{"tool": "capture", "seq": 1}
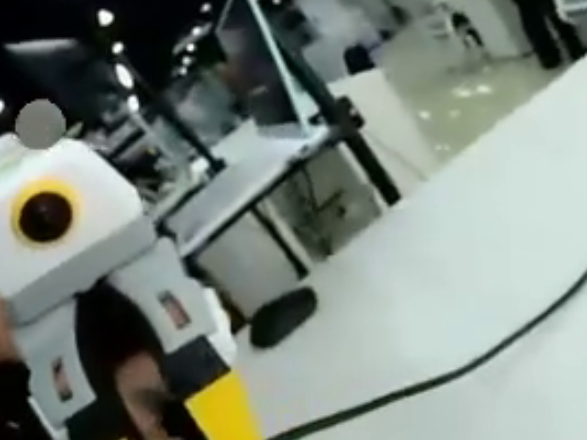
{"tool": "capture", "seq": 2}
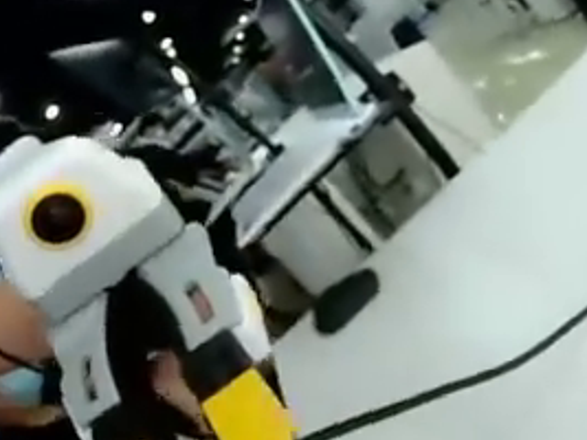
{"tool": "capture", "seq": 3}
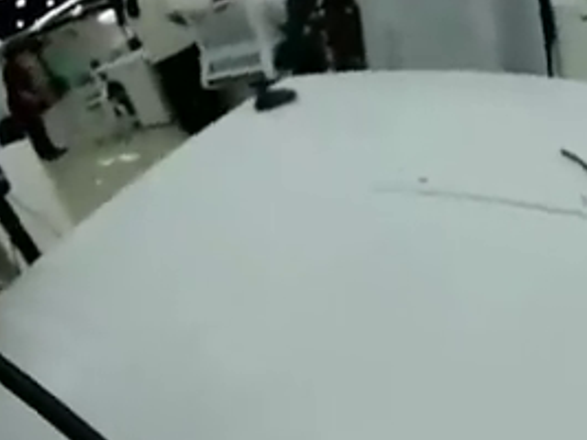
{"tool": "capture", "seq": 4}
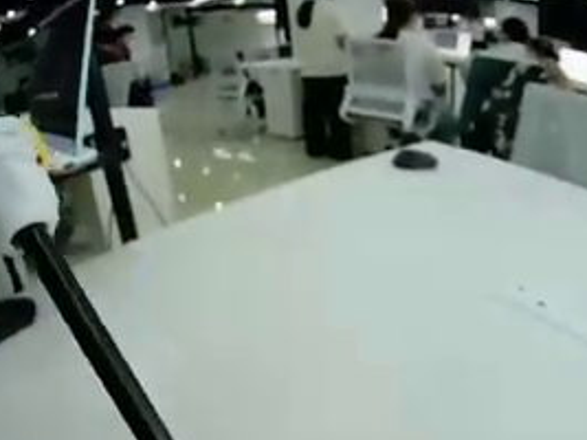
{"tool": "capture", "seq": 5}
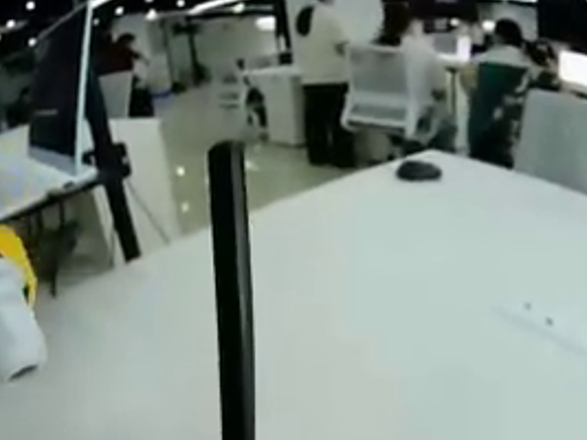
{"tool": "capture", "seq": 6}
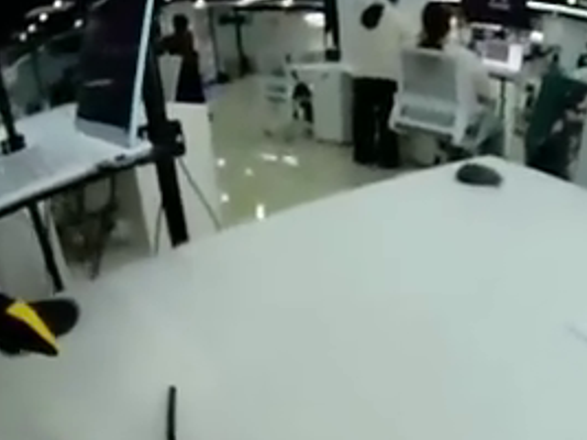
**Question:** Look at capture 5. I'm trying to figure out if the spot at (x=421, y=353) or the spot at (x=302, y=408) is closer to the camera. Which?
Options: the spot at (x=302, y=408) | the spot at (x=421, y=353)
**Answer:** the spot at (x=302, y=408)

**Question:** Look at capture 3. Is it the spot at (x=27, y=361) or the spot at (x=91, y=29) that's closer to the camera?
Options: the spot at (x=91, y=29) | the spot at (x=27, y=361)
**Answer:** the spot at (x=27, y=361)

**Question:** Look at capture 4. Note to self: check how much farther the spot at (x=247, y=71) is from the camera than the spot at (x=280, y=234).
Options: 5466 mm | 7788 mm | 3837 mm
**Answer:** 3837 mm

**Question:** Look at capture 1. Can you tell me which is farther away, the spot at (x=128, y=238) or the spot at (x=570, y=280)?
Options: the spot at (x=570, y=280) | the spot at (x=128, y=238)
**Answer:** the spot at (x=570, y=280)

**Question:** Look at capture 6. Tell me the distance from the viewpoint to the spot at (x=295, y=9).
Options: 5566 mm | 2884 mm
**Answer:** 5566 mm

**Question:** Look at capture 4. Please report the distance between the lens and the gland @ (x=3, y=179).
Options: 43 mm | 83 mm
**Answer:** 83 mm

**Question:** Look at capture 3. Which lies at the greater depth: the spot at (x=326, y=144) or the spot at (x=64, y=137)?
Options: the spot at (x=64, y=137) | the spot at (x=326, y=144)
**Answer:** the spot at (x=64, y=137)

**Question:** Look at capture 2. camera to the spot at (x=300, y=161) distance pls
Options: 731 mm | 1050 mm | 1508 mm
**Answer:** 731 mm

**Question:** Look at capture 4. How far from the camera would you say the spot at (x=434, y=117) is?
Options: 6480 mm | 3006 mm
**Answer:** 3006 mm

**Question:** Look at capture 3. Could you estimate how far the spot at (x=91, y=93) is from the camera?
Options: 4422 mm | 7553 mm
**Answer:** 4422 mm

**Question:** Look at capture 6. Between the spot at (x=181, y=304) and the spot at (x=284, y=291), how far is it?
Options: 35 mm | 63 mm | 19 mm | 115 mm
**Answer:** 115 mm

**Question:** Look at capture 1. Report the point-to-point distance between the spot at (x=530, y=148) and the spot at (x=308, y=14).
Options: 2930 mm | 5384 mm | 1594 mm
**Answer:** 5384 mm

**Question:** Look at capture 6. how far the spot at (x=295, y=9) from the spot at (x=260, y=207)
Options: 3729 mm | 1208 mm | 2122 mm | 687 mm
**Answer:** 3729 mm

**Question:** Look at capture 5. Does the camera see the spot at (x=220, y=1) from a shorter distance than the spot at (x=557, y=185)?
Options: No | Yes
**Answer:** No

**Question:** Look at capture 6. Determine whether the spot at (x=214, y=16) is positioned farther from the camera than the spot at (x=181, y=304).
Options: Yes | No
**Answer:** Yes

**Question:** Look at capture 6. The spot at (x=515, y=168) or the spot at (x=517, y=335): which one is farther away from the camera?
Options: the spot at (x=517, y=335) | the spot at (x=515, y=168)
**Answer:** the spot at (x=515, y=168)

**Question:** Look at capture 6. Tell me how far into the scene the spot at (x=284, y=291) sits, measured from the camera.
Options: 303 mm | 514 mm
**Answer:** 514 mm

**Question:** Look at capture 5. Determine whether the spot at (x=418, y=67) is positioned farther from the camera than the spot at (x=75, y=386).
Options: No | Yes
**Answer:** Yes

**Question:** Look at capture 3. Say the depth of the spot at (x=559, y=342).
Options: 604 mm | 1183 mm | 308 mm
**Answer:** 308 mm

